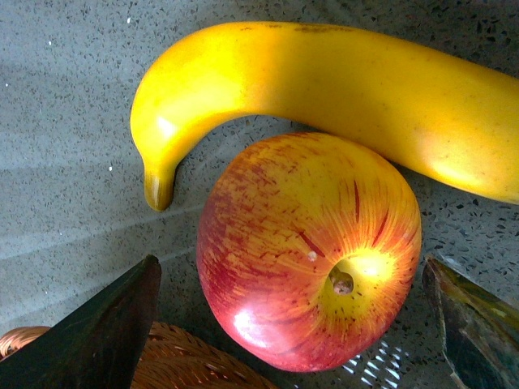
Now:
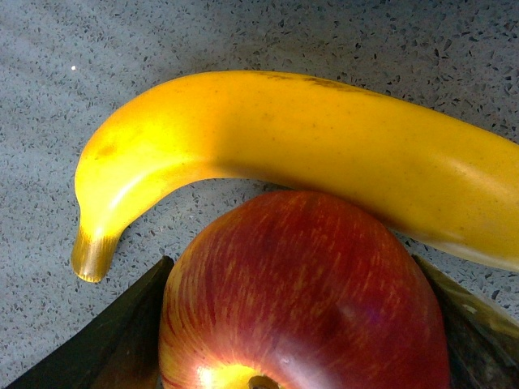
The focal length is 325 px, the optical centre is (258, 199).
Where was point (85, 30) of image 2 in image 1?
out of view
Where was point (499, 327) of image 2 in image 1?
on the gripper
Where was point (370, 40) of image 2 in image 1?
out of view
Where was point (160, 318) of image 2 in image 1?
on the gripper
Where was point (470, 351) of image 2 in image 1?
on the gripper
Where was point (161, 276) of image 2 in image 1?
on the gripper
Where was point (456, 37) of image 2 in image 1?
out of view
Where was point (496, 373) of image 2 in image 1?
on the gripper
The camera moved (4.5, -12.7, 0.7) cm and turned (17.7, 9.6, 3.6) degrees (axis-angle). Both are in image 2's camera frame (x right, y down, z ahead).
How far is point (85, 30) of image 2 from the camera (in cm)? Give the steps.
Same point in image 1: out of view, so can't triangulate
Depth by eye ~ 19.6 cm
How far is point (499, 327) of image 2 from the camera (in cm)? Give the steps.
Same point in image 1: it moves with the camera, so can't triangulate
Depth by eye ~ 6.8 cm
